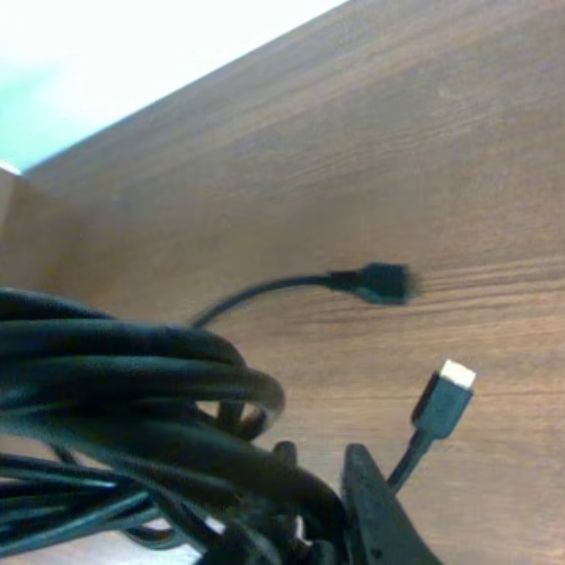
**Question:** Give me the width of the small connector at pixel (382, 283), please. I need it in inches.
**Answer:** 1.5 in, roughly.

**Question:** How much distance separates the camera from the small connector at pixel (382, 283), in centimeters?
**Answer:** That's 46.3 cm.

